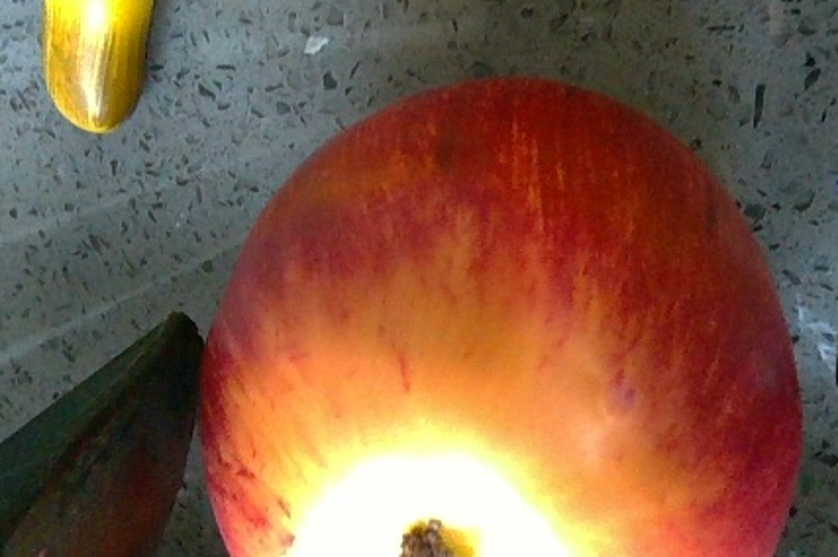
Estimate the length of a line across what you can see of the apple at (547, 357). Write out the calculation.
True size ≈ 6.2 cm
Edge pixels: (205, 357), (791, 357)
Size in pixels = 791 - 205 = 586 px
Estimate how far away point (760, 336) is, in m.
0.076
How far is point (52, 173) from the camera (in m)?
0.157
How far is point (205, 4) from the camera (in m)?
0.140
